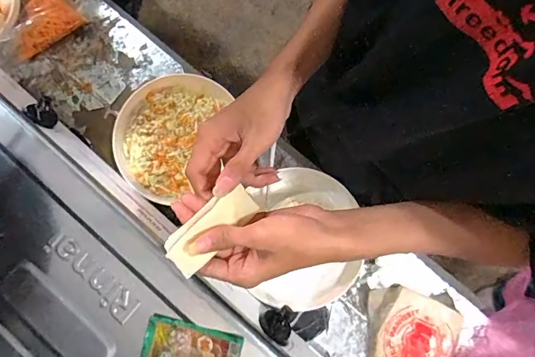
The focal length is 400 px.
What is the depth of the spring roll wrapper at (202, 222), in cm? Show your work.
Edge pixels: (172, 262), (249, 193)
Real span ~ 9.5 cm
Apparent span = sqrt((249 - 172)**2 + (262 - 193)**2) = 103 px
Distance = focal length * real span / apparent span = 400 * 9.5 / 103 = 36.9 cm
